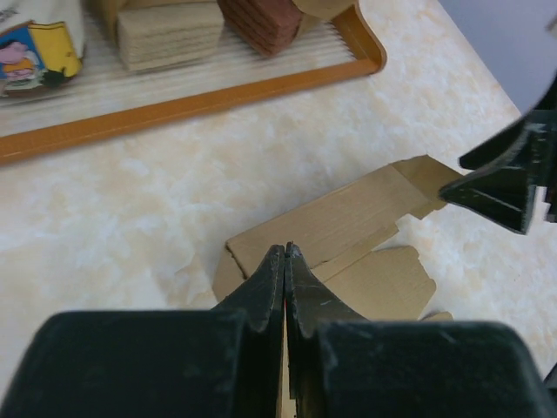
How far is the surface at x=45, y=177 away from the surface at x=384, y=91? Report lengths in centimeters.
Roughly 43.2 cm.
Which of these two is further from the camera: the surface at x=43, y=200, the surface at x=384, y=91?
The surface at x=384, y=91.
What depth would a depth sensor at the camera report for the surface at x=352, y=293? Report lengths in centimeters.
Roughly 35.2 cm.
